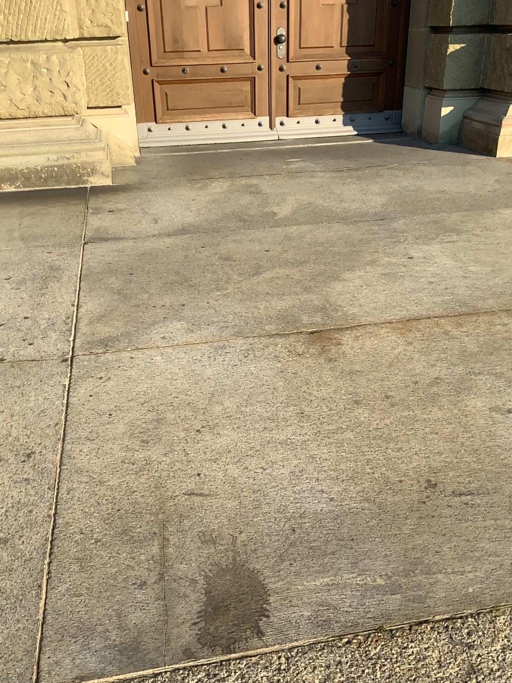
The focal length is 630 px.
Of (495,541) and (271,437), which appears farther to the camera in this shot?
(271,437)

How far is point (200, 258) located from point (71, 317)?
0.85 metres

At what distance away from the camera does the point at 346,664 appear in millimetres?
1238

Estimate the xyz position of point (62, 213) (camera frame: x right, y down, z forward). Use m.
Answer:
(-1.25, -0.83, 4.09)

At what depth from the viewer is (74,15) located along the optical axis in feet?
14.7

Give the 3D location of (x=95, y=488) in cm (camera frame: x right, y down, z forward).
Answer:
(-44, 40, 172)

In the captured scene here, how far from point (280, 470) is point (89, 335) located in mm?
1132

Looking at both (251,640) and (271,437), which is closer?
(251,640)

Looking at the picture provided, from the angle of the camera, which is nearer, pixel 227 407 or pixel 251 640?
pixel 251 640

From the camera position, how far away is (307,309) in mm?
2746

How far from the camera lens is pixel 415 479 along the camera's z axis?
1.73m

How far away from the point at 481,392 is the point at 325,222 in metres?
2.01

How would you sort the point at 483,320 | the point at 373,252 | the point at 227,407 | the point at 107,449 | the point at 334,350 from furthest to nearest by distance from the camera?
1. the point at 373,252
2. the point at 483,320
3. the point at 334,350
4. the point at 227,407
5. the point at 107,449

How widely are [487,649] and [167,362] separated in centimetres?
143

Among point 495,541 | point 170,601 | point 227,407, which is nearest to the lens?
point 170,601

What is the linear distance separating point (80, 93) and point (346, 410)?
3.69 meters

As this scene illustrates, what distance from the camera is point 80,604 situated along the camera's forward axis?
1368 millimetres

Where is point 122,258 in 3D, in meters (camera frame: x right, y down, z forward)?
(-0.70, -0.44, 3.32)

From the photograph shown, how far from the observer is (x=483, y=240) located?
3516 mm

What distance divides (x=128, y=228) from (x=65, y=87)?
5.27 feet

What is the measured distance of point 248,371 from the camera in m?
2.27

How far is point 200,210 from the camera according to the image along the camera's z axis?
13.4 ft

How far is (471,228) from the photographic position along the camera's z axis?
3738 mm
